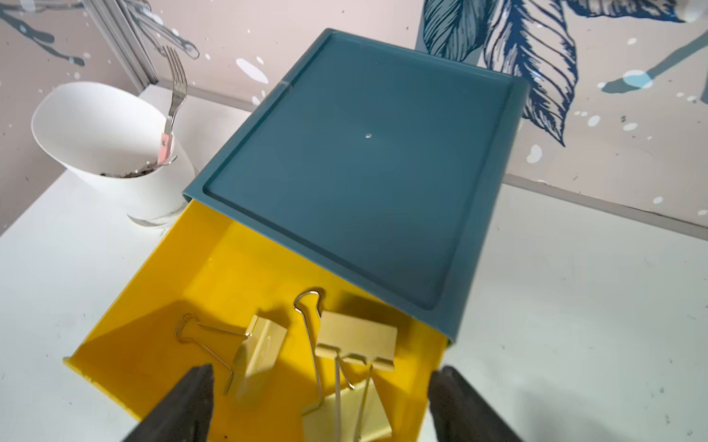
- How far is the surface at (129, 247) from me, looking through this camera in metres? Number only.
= 0.420
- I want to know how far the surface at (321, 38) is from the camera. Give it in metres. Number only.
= 0.282
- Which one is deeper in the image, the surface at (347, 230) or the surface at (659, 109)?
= surface at (659, 109)
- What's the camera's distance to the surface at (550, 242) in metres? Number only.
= 0.451
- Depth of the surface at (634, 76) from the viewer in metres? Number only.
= 0.394
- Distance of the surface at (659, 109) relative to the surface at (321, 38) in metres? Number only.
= 0.411
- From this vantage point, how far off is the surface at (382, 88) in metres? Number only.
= 0.256
